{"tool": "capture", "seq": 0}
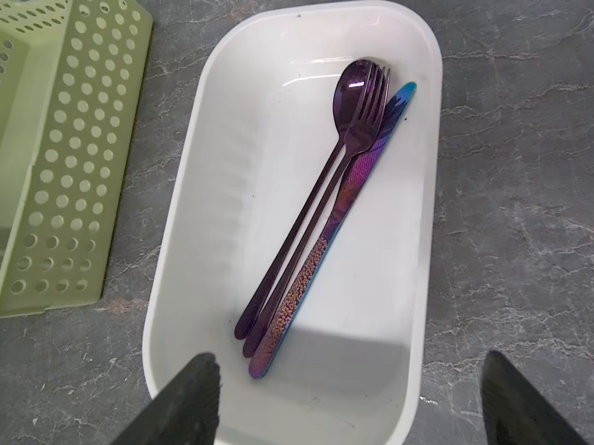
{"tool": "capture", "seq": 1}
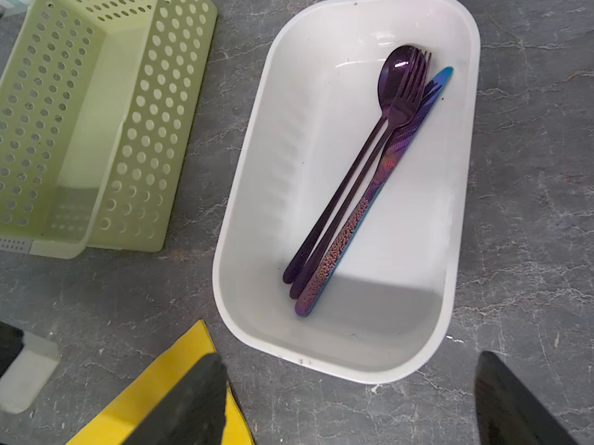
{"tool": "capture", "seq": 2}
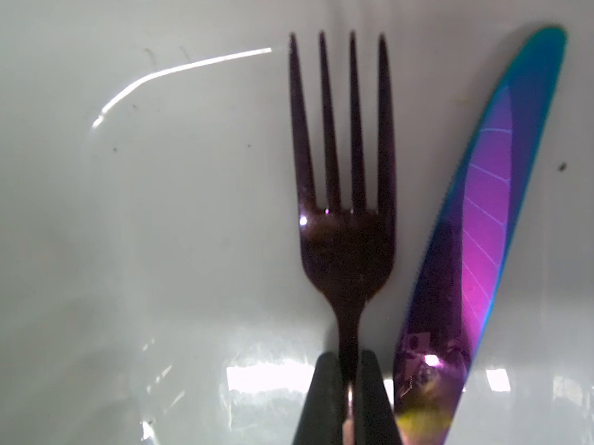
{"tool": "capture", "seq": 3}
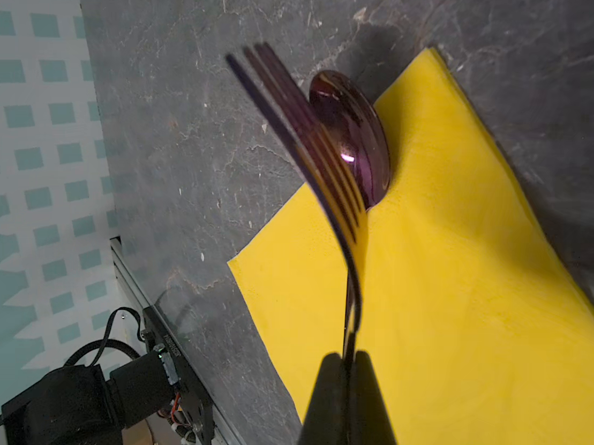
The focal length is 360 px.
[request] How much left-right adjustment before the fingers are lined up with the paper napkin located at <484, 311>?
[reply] Close to 1.9 in right.
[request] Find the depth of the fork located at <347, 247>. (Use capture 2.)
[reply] That's 3.5 in.
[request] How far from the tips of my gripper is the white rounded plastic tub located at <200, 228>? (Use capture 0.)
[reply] My estimate: 7.0 in.
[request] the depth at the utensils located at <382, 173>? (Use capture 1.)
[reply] The camera is 11.5 in from the utensils located at <382, 173>.
